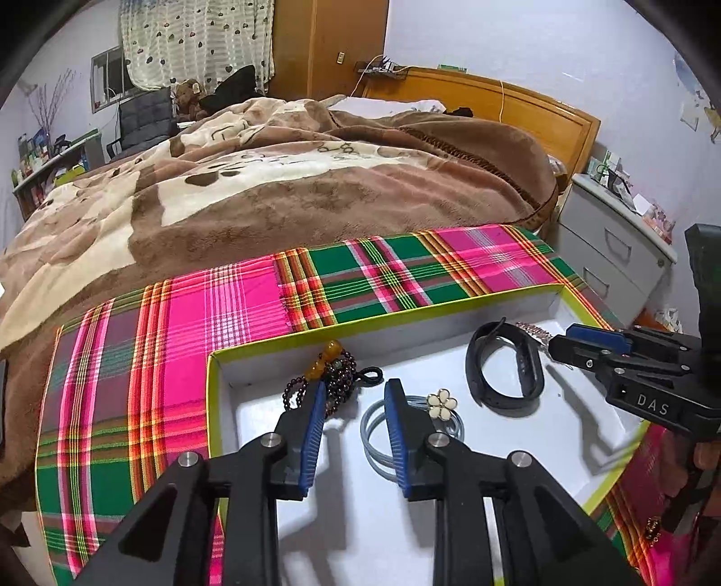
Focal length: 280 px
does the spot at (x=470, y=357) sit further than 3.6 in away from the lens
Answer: yes
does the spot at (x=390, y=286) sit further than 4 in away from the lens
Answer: yes
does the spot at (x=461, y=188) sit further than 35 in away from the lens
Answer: no
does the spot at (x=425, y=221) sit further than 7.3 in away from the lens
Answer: yes
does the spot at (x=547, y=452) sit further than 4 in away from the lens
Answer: yes
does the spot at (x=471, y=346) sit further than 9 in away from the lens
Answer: no
